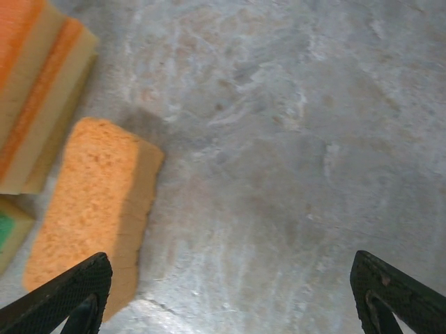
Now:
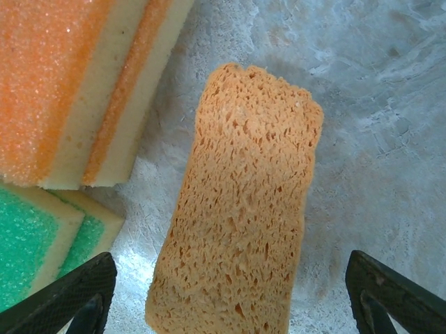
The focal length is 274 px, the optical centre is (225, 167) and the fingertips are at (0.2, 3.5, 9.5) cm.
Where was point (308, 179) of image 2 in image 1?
[126, 191]
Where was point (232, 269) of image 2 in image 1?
[79, 249]
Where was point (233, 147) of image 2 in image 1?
[87, 170]
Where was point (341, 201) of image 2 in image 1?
[178, 210]
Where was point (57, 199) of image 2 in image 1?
out of view
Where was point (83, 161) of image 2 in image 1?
out of view
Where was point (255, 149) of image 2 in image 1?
[100, 172]
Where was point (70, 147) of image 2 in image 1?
out of view
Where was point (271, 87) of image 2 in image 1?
[112, 132]
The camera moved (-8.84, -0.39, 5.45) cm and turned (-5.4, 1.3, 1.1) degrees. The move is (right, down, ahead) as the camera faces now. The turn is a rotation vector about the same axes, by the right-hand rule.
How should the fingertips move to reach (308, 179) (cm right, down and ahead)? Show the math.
In image 1: (126, 191)
Lens distortion: small
With the camera's turn undone = (126, 191) rotated by (5.4, -1.3, -1.1) degrees = (120, 167)
Shift in x = 120 - 308 = -188 px
Pixels from centre = 120 - 225 = -105 px
Depth = (focal length · move right - pixels from centre · move ahead) / shift = (274 · (-8.84) - (-105) · 5.45) / (-188) = (-2422.16 - (-572.25)) / (-188) = -1849.91 / (-188) = 9.8 cm
Right of the camera = (x - centre x) · depth / focal length = (308 - 225) · 9.8 / 274 = 3.0 cm
Down from the camera = (y - centre y) · depth / focal length = (179 - 167) · 9.8 / 274 = 0.4 cm
From the fingertips = (right, down, depth) - fingertips = (3.0, 0.4, 9.8) - (0.2, 3.5, 9.5) = (2.8, -3.1, 0.3) cm
Would closing now pinch that exact spot? no
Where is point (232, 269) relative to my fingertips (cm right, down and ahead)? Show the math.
In image 1: (79, 249)
Lens distortion: small
With the camera's turn undone = (79, 249) rotated by (5.4, -1.3, -1.1) degrees = (76, 225)
Shift in x = 76 - 232 = -156 px
Pixels from centre = 76 - 225 = -149 px
Depth = (focal length · move right - pixels from centre · move ahead) / shift = (274 · (-8.84) - (-149) · 5.45) / (-156) = (-2422.16 - (-812.05)) / (-156) = -1610.11 / (-156) = 10.3 cm
Right of the camera = (x - centre x) · depth / focal length = (232 - 225) · 10.3 / 274 = 0.3 cm
Down from the camera = (y - centre y) · depth / focal length = (269 - 167) · 10.3 / 274 = 3.8 cm
From the fingertips = (right, down, depth) - fingertips = (0.3, 3.8, 10.3) - (0.2, 3.5, 9.5) = (0.1, 0.3, 0.8) cm
Would closing now pinch that exact spot? maybe
